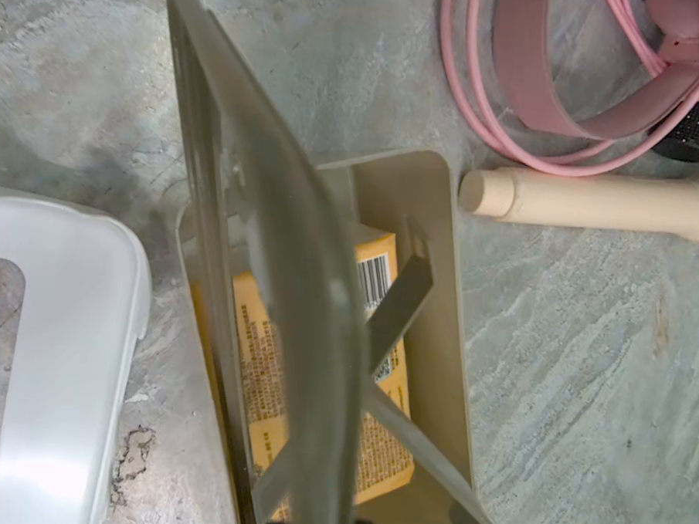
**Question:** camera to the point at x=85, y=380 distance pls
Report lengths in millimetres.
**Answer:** 250 mm or so.

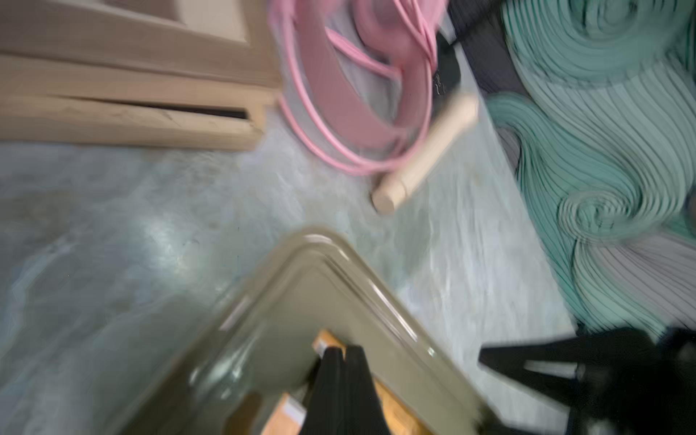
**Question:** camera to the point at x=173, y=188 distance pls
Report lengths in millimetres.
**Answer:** 154 mm or so.

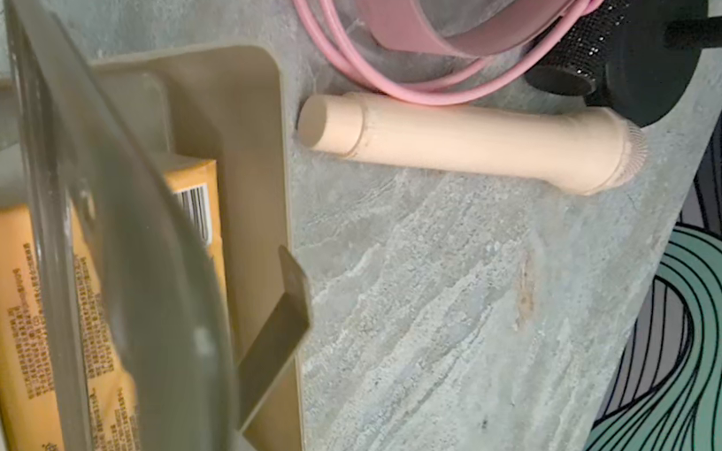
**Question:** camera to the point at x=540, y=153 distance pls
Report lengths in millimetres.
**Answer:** 387 mm or so.

